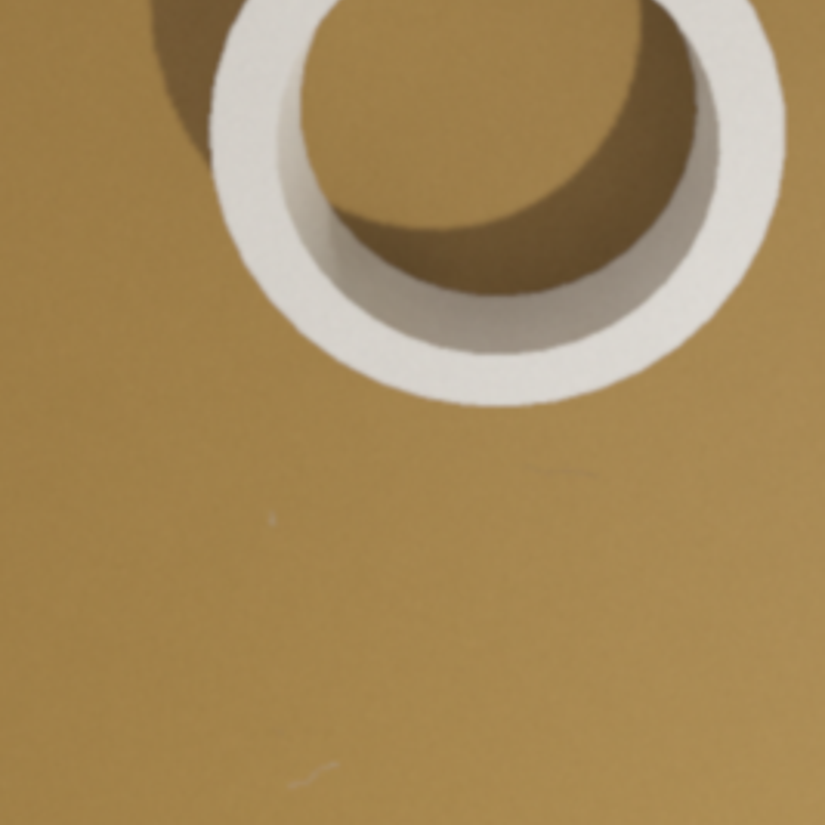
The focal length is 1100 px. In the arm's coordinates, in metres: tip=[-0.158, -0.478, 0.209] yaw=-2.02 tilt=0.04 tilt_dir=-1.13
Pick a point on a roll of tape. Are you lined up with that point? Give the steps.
Roll of tape: at (465, 325)
Where the gripper would land: (451, 157)
Offset right in the picture ≈ 0.002 m
Offset up in the picture ≈ -0.030 m
Picture right, in the arm's axes = (cos(yaw), sin(yaw)) = (cos(-2.02), sin(-2.02)) = (-0.434, -0.901)
Picture up, in the arm's axes = (-sin(yaw), cos(yaw)) = (0.901, -0.434)
Move = offset right * picture right + offset up * picture up = 0.002 * (-0.434, -0.901) + (-0.030) * (0.901, -0.434) = (-0.028, 0.011) m
Goal = tip + move = (-0.158, -0.478) + (-0.028, 0.011) = (-0.186, -0.467) m
Distance to move = sqrt((-0.028)^2 + 0.011^2) = 0.030 m
Lined up (within 0.02 m)? 0.030 >= 0.02, so no
